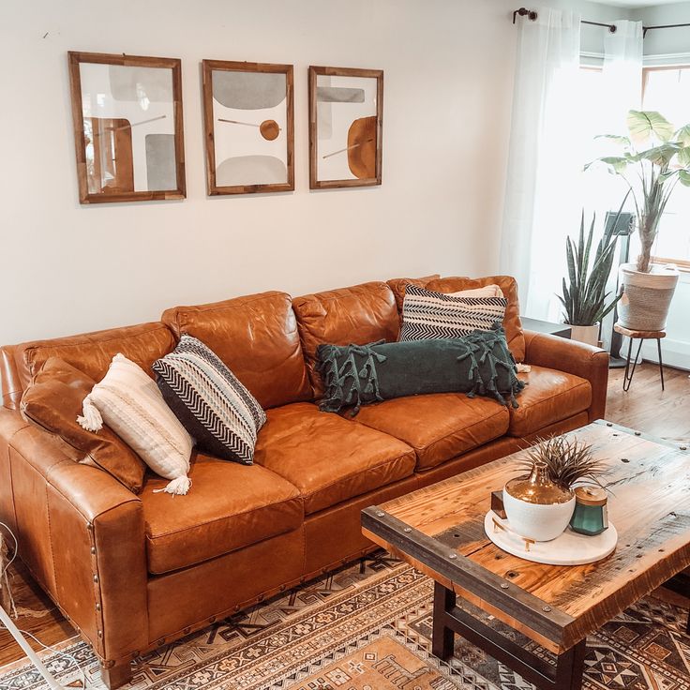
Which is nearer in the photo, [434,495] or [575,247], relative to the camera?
[434,495]

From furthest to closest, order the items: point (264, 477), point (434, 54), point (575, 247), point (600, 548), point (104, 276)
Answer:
point (575, 247) > point (434, 54) > point (104, 276) > point (264, 477) > point (600, 548)

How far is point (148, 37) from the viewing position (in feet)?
10.3

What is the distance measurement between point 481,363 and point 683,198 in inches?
115

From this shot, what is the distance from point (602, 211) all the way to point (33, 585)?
428 centimetres

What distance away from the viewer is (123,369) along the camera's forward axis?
2658mm

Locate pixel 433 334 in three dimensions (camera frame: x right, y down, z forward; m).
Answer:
(0.42, -0.05, 3.59)

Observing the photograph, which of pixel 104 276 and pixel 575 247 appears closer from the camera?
pixel 104 276

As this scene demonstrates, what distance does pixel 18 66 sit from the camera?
112 inches

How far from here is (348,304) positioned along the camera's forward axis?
3607 mm

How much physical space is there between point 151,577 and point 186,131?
6.34 feet

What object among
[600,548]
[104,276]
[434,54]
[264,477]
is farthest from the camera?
[434,54]

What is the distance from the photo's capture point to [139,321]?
133 inches

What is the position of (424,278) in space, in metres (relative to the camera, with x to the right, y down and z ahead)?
(0.41, -0.34, 3.97)

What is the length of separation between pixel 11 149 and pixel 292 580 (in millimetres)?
1910

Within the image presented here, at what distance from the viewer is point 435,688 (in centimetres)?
229

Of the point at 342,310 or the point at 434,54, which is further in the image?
the point at 434,54

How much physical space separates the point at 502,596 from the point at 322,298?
75.5 inches

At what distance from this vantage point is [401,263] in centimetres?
436

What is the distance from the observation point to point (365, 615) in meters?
2.63

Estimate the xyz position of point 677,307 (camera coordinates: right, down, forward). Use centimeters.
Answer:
(235, -27, 542)

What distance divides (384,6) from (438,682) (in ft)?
10.4

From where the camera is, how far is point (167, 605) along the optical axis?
234 centimetres
